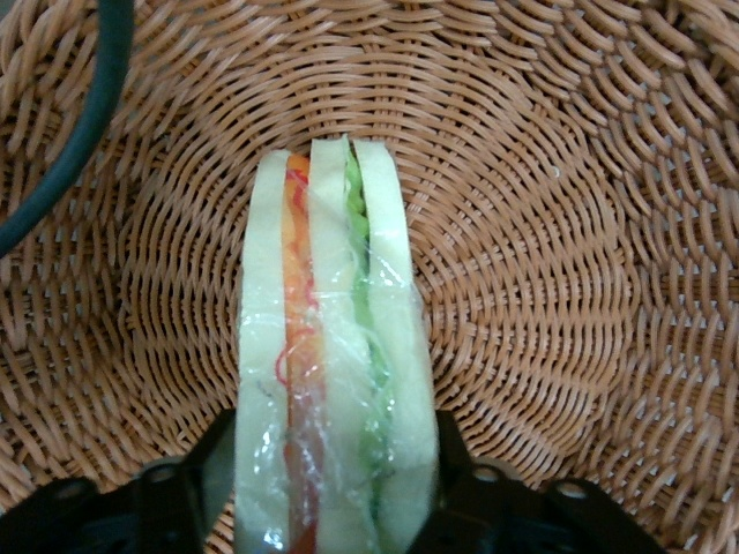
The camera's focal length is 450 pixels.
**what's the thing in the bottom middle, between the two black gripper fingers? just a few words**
a plastic-wrapped sandwich

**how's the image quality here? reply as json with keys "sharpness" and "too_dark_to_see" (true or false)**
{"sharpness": "slightly soft", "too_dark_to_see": false}

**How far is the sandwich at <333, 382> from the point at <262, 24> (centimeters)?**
12.9 centimetres

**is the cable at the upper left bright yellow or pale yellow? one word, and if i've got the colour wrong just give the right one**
green

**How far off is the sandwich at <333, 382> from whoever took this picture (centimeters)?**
11.9 centimetres

